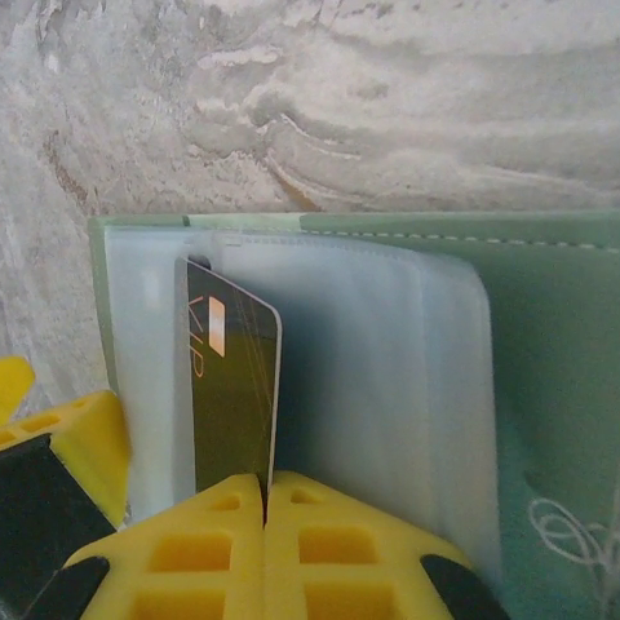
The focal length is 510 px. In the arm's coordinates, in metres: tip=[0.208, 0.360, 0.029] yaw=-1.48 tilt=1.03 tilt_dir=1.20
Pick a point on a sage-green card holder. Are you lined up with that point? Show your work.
Sage-green card holder: at (567, 336)
Going straight down, the gripper lands at: (318, 485)
Offset right in the image ≈ 0.047 m
Offset up in the image ≈ 0.033 m
Image right, in the arm's axes = (cos(yaw), sin(yaw)) = (cos(-1.48), sin(-1.48)) = (0.091, -0.996)
Image up, in the arm's axes = (-sin(yaw), cos(yaw)) = (0.996, 0.091)
Move = offset right × image right + offset up × image up = 0.047 × (0.091, -0.996) + 0.033 × (0.996, 0.091) = (0.037, -0.044) m
Goal = tip + move = (0.208, 0.360) + (0.037, -0.044) = (0.245, 0.316) m
Length of the move = √(0.037² + (-0.044)²) = 0.057 m
Lined up (within 0.02 m)? 0.057 ≥ 0.02, so no
